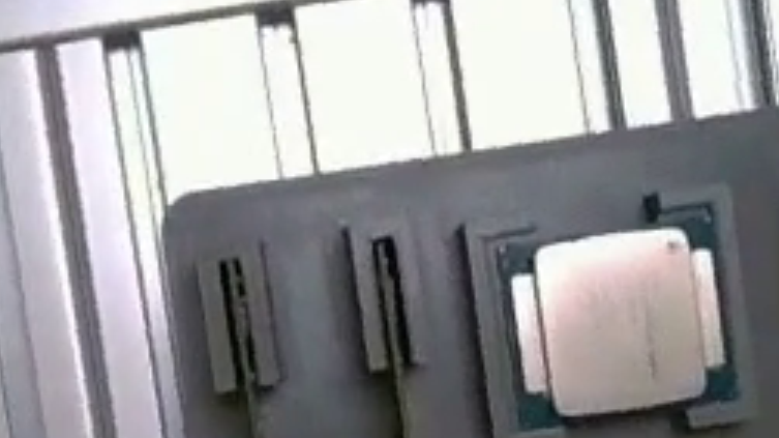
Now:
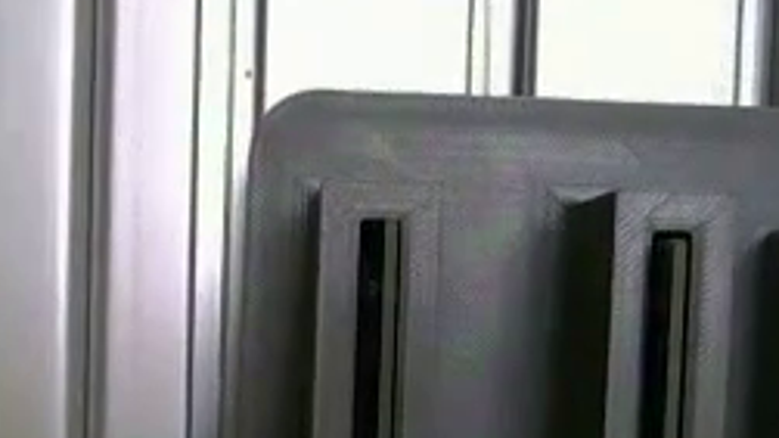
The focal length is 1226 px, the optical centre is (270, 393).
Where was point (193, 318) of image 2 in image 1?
[151, 338]
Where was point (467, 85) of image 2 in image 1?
[278, 173]
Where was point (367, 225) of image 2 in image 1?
[221, 264]
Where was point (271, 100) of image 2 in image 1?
[169, 207]
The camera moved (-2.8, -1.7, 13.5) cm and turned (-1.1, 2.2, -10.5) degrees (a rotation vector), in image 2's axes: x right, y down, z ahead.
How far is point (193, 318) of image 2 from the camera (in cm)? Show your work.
In image 1: (151, 338)
Lens distortion: small
Corrected for the turn = (151, 338) rotated by (1.1, -2.2, 10.5) degrees = (118, 289)
Shift in x = 118 - 193 = -75 px
Pixels from centre = 118 - 270 = -152 px
Depth = (focal length × move right - pixels from centre × move ahead) / shift = (1226 × (-2.8) - (-152) × 13.5) / (-75) = (-3432.8 - (-2052)) / (-75) = -1380.8 / (-75) = 18.4 cm
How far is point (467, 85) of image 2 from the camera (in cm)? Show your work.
In image 1: (278, 173)
Lens distortion: small
Corrected for the turn = (278, 173) rotated by (1.1, -2.2, 10.5) degrees = (273, 150)
Shift in x = 273 - 467 = -194 px
Pixels from centre = 273 - 270 = 3 px
Depth = (focal length × move right - pixels from centre × move ahead) / shift = (1226 × (-2.8) - 3 × 13.5) / (-194) = (-3432.8 - 40.5) / (-194) = -3473.3 / (-194) = 17.9 cm
